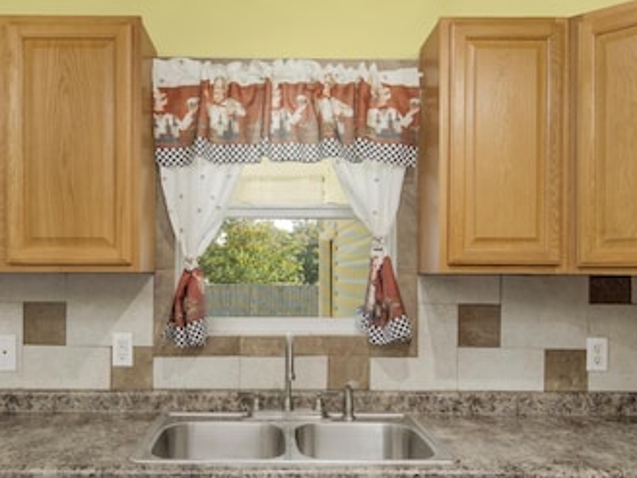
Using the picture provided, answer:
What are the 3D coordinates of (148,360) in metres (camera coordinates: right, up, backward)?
(-0.60, -0.43, -2.35)

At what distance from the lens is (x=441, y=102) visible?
7.22ft

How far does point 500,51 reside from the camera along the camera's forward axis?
7.29 feet

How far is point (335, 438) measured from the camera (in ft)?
7.38

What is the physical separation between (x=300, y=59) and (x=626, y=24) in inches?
40.0

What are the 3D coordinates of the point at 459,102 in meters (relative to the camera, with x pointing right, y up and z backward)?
(0.42, 0.41, -2.20)

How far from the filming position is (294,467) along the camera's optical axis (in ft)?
5.59

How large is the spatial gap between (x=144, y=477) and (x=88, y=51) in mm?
1270

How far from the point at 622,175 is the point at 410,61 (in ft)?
2.69

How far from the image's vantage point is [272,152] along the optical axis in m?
2.42

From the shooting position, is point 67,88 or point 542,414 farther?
point 542,414

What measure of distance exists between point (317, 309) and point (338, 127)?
2.14ft

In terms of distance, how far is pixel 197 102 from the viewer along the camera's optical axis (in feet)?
7.81

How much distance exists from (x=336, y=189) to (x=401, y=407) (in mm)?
809

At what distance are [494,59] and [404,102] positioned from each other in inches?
13.2

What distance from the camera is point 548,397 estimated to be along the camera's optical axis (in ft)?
8.11

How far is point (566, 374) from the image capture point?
250 centimetres

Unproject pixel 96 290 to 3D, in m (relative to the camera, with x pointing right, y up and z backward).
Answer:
(-0.79, -0.18, -2.35)

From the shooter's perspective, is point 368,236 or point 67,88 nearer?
point 67,88

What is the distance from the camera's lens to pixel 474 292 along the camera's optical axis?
2.50 metres
